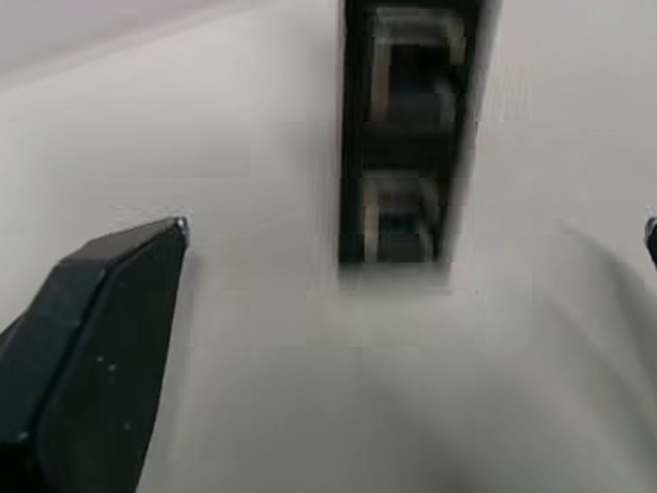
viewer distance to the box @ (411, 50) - 8.8 cm.
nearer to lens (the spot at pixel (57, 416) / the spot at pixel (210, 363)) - The spot at pixel (57, 416).
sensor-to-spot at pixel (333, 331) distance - 10.8 cm.
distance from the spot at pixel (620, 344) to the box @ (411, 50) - 5.5 cm.
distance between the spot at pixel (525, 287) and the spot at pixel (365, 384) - 3.1 cm.
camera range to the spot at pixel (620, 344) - 10.4 cm.
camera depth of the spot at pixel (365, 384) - 10.2 cm.
